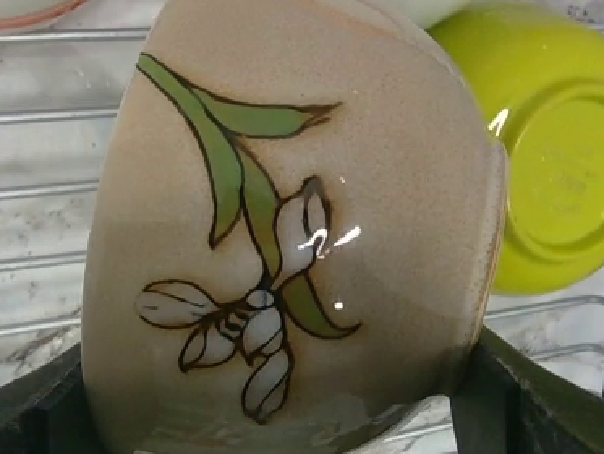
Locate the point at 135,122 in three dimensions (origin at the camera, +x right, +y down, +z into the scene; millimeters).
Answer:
(-25, -16, 98)

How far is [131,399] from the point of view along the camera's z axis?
0.344 feet

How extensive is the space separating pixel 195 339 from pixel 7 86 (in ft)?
0.580

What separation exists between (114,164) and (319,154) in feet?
0.103

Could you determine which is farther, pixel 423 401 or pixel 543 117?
pixel 543 117

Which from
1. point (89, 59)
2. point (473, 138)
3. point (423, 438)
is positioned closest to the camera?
point (473, 138)

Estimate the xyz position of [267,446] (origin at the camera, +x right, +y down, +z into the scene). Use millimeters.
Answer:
(-6, 38, 109)

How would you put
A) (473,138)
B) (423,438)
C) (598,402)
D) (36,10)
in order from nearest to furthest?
(598,402) → (473,138) → (36,10) → (423,438)

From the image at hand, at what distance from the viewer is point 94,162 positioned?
0.251m

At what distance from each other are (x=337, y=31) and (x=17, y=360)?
0.213m

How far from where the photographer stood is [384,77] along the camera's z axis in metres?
0.106

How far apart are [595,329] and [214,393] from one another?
307 millimetres

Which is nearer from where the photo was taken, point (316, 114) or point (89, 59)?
point (316, 114)

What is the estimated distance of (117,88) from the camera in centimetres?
24.7

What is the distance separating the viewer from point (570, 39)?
20.2 centimetres

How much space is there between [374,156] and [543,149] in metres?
0.115

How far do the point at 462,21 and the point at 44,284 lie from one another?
0.186 meters

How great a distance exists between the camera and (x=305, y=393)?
0.105m

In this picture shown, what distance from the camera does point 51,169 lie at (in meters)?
0.247

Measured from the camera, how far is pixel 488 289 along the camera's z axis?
116mm

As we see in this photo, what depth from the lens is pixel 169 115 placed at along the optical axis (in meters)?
0.098

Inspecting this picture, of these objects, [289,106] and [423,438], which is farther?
[423,438]

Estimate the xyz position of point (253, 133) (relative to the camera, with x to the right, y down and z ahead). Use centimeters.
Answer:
(-0.7, -1.4, 9.9)
